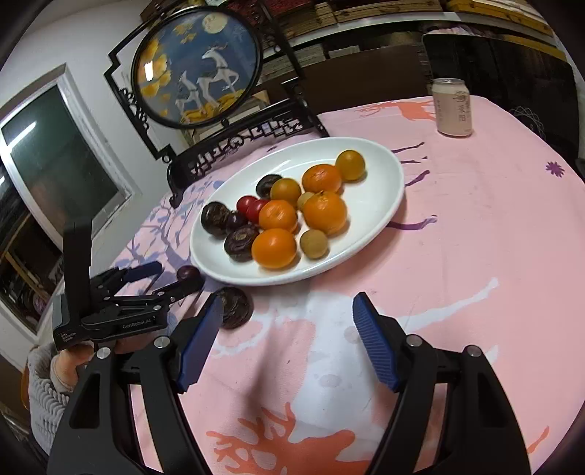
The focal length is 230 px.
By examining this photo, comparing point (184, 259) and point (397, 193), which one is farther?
point (184, 259)

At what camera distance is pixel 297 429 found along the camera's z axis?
0.346ft

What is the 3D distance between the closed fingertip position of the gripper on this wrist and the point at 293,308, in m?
0.052

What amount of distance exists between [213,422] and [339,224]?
0.199 metres

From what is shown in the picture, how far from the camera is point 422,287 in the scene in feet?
0.466

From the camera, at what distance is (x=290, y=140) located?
0.468 m

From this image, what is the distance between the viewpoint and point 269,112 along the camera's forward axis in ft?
1.433

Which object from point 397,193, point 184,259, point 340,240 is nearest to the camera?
point 397,193

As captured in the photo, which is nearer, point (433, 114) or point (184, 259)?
point (184, 259)

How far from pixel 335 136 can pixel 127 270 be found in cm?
41.6

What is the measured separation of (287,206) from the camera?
0.218m

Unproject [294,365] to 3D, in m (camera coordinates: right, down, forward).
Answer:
(0.003, 0.090, 0.142)

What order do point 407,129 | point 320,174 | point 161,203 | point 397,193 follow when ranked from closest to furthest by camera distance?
1. point 397,193
2. point 320,174
3. point 407,129
4. point 161,203

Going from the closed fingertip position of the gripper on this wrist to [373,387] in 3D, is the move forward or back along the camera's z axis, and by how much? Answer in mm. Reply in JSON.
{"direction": "back", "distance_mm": 20}

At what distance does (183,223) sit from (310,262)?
0.300 m

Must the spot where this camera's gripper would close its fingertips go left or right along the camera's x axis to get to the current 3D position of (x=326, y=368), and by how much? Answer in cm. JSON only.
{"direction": "right", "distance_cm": 2.4}

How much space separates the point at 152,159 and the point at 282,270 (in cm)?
142.5

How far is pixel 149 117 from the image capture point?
39.4 centimetres

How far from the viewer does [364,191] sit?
237 mm

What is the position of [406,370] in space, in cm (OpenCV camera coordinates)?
(4.1, 4.7, 6.2)

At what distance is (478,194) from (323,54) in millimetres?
1110

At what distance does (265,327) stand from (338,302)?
0.062 m

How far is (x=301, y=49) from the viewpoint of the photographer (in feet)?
2.780

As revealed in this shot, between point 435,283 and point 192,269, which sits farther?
point 192,269

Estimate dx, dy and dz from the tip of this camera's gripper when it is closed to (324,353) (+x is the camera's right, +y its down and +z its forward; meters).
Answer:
(0.023, 0.043, 0.011)

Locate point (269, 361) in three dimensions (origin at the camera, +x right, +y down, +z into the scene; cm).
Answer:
(-1.5, 9.2, 15.1)

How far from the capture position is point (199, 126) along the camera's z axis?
0.433 meters
